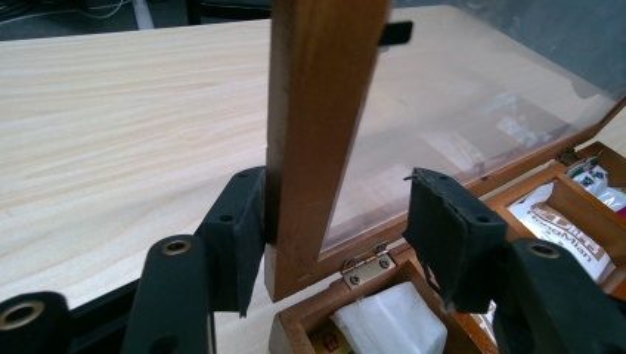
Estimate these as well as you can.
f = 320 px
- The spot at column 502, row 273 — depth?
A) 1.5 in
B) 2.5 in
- B
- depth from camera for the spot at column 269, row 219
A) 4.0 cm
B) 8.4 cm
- B
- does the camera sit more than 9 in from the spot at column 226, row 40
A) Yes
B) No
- A
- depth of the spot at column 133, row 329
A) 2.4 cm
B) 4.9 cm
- B
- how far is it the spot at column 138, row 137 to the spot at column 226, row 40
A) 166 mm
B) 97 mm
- A
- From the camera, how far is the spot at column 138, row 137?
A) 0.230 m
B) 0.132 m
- A
